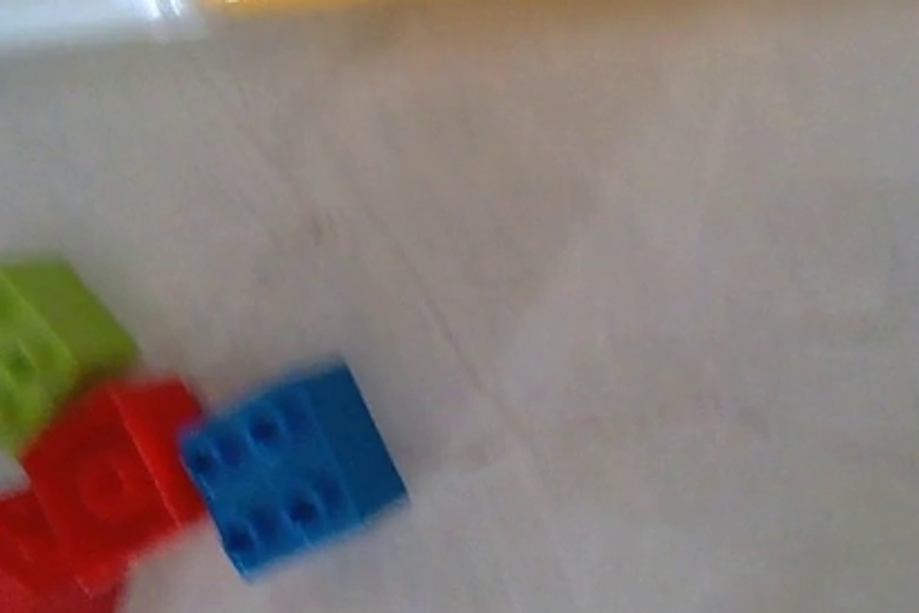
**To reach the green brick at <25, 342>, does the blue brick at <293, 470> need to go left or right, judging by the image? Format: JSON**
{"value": "left"}

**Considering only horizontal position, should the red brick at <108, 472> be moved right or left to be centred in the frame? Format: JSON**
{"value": "right"}

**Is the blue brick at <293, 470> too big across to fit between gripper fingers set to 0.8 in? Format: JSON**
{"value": true}

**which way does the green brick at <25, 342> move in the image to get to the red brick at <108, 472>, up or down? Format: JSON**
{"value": "down"}

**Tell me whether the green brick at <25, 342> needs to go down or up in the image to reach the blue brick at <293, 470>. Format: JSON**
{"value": "down"}

